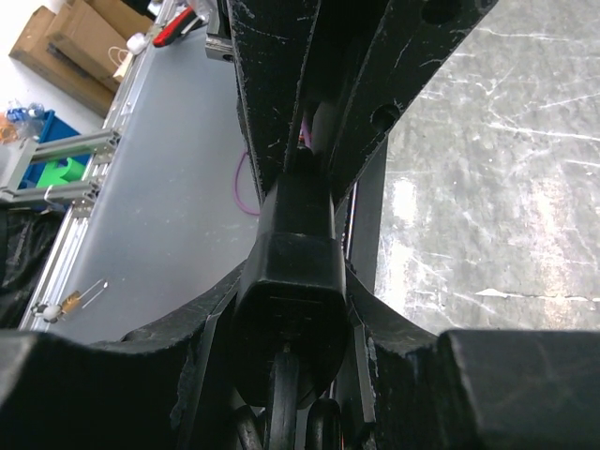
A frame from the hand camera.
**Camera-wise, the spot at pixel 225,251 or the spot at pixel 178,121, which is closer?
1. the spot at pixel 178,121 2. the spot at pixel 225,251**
2

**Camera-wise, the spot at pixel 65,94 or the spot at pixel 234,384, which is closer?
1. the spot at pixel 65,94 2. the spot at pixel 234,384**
2

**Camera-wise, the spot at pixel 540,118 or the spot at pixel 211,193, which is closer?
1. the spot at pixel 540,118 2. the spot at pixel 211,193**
1

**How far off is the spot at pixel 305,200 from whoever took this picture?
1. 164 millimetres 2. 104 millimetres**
2

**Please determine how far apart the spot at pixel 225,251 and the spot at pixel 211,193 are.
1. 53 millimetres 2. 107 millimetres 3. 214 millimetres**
2

